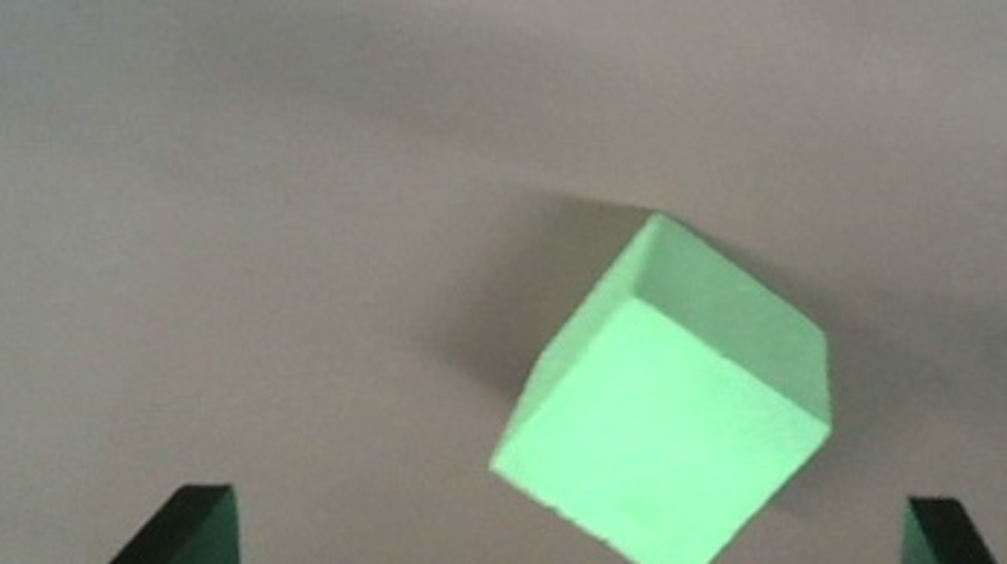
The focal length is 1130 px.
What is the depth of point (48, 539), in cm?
37.5
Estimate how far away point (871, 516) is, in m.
0.338
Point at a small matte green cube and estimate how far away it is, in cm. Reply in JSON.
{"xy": [670, 408], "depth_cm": 27.0}
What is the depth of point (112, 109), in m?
0.330
